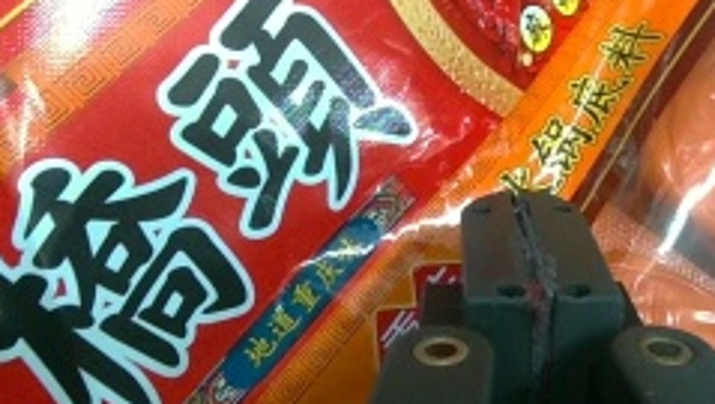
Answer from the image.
camera range to the red label at column 166, row 196: 119 millimetres.
camera proximity the spot at pixel column 393, row 222 vs the spot at pixel column 405, row 363: The spot at pixel column 405, row 363.
the spot at pixel column 584, row 97 distance from viewpoint: 125 millimetres.
estimated depth of the spot at pixel column 381, row 139: 120 millimetres.
distance from camera to the spot at pixel column 192, row 279: 116 millimetres.
measured distance the spot at pixel column 192, row 279 to the red label at column 166, row 196: 15 millimetres.
depth of the spot at pixel column 166, row 130: 122 millimetres.
estimated 3D distance, the spot at pixel column 584, row 97 to the spot at pixel column 390, row 25: 41 millimetres.
